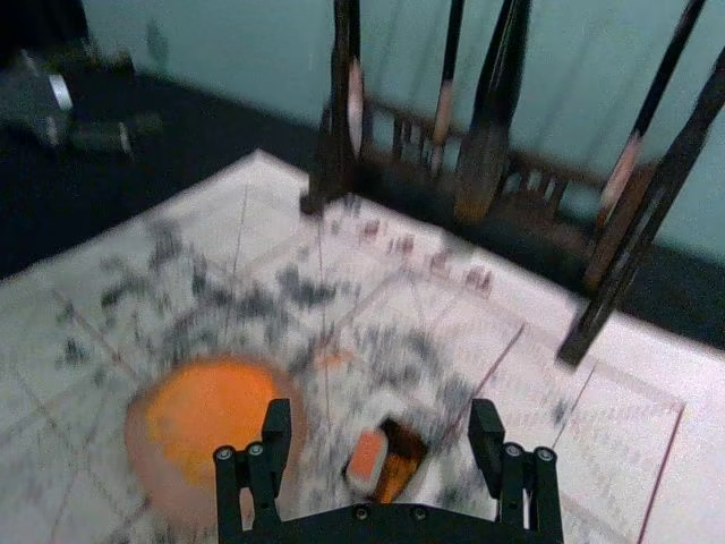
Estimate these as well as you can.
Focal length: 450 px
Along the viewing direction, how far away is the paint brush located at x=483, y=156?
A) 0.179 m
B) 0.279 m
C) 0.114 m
B
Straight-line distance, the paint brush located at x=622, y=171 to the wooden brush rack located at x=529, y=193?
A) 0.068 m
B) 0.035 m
A
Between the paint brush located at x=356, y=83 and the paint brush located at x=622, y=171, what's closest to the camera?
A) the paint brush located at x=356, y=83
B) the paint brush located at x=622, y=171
B
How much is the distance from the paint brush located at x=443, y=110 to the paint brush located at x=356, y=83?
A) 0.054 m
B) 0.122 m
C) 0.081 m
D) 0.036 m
C
